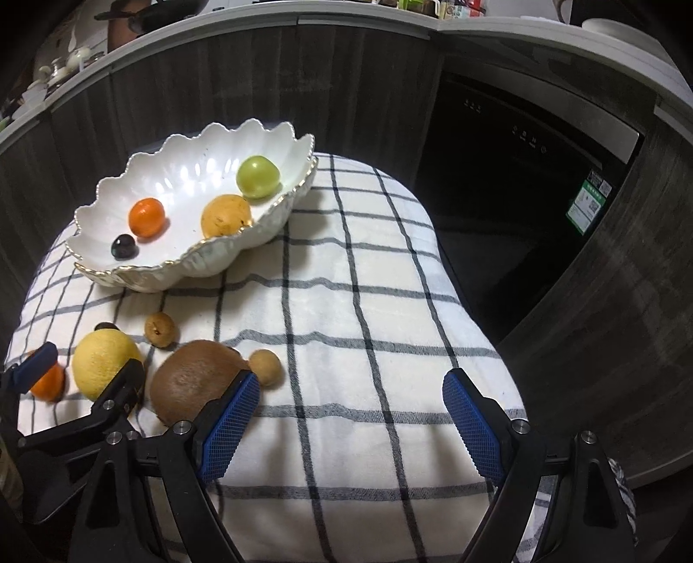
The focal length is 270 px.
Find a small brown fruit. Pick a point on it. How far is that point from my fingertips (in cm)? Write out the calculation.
Where the fingertips would meet: at (353, 371), depth ≈ 12.9 cm
Small brown fruit: at (265, 364), depth ≈ 15.3 cm
Forward = object depth − fingertip depth = 15.3 − 12.9 = 2.4 cm
Right of the fingertips ≈ -5.3 cm
Down from the fingertips ≈ 0.4 cm
Straight-line distance = √(forward² + right² + down²) = √(2.4² + (-5.3)² + 0.4²) = 5.8 cm
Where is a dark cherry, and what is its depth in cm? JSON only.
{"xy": [124, 247], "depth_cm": 19.4}
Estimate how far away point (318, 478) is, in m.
0.128
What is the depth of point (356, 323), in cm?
19.7
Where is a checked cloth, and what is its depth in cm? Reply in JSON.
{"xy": [352, 464], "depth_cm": 13.5}
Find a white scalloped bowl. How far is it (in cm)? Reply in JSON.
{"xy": [189, 170], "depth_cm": 29.2}
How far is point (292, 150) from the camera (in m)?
0.266
